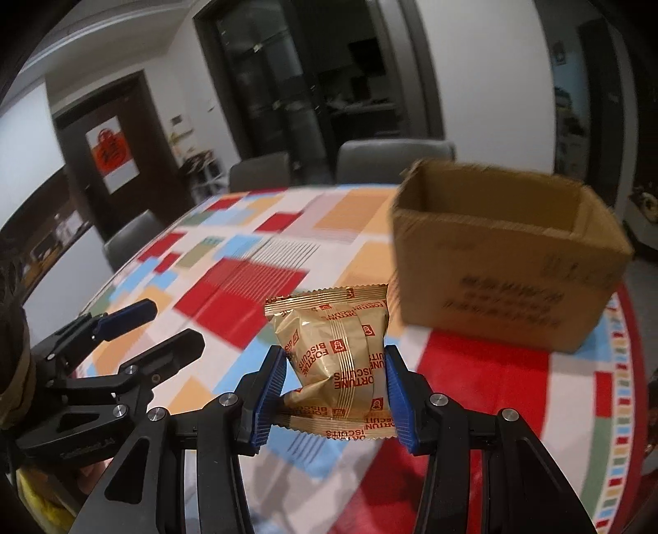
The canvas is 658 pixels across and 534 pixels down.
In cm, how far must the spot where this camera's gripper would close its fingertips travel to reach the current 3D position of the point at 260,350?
22.5

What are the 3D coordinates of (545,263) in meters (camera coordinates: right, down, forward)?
(0.171, -0.016, 0.150)

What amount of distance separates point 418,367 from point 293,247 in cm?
34.2

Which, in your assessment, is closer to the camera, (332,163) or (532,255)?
(532,255)

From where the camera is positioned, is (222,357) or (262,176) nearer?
(222,357)

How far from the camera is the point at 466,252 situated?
18.7 cm

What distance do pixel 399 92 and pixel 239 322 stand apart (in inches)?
61.46

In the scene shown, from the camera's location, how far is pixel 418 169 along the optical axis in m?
0.278

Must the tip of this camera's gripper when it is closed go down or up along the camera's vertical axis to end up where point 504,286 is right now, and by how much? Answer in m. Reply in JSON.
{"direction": "up", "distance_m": 0.033}

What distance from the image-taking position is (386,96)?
283.3 centimetres

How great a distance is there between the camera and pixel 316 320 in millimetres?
117

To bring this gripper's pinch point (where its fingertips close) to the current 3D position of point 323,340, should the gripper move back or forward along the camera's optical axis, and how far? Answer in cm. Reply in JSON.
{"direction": "back", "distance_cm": 2.1}

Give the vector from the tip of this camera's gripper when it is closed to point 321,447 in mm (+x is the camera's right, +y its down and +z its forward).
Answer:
(-12, 126, 82)

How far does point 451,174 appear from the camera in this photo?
275 mm

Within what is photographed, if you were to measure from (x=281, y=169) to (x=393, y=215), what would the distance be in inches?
29.92

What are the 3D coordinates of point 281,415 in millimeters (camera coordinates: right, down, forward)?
(-23, 59, 99)

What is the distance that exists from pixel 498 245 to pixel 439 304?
95 mm

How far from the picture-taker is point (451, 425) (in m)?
0.063

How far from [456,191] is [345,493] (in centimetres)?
36.3

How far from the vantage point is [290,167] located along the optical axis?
2.724ft

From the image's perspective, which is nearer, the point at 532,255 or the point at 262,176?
the point at 532,255

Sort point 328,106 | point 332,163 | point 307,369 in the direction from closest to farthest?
1. point 307,369
2. point 332,163
3. point 328,106

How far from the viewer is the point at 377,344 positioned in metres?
0.110

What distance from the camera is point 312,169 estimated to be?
1.765 meters

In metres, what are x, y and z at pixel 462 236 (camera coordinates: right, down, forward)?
(0.103, -0.037, 0.180)

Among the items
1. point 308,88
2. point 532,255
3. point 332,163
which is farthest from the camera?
point 332,163

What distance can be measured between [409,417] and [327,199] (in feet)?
2.080
